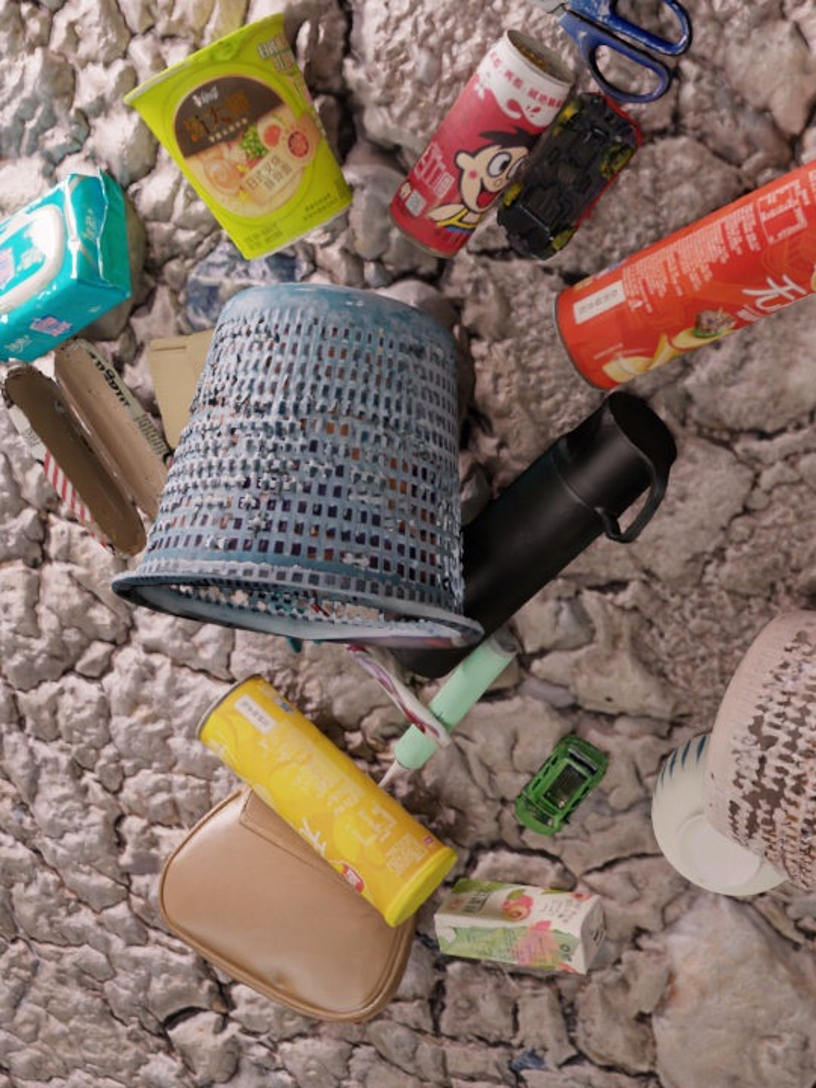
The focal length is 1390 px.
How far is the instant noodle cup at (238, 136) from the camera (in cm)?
86.7
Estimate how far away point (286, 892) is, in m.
1.050
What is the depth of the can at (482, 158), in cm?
83.7
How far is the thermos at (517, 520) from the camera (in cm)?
91.8
